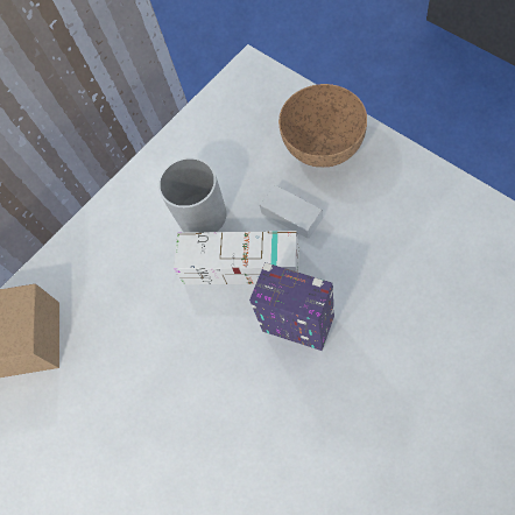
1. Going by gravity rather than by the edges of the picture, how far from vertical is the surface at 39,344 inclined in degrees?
about 2°
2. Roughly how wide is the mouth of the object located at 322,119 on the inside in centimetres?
about 12.0 cm
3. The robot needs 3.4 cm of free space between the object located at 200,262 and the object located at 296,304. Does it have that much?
no
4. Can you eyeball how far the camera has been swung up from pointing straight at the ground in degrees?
about 26°
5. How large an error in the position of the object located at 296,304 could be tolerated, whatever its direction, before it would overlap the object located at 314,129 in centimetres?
about 19.0 cm
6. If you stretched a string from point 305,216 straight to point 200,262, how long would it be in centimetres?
about 15.9 cm
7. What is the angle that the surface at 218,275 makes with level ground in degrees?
about 90°
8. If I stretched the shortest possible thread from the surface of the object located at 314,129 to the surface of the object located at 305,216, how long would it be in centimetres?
about 4.7 cm
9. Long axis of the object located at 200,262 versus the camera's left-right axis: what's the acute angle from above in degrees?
about 3°
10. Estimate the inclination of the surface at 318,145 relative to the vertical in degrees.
about 90°
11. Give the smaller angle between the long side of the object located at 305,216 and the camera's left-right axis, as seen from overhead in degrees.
about 34°
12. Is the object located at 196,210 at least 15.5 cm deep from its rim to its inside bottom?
no
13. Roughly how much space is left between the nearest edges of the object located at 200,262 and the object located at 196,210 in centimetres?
about 1.8 cm
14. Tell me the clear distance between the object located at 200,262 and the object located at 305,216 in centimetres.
about 1.9 cm
